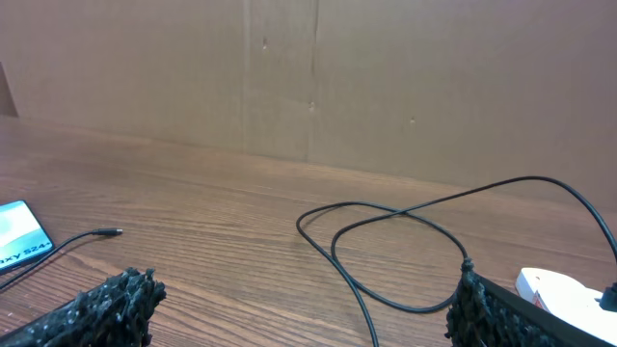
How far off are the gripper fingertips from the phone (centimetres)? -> ~43.3 cm
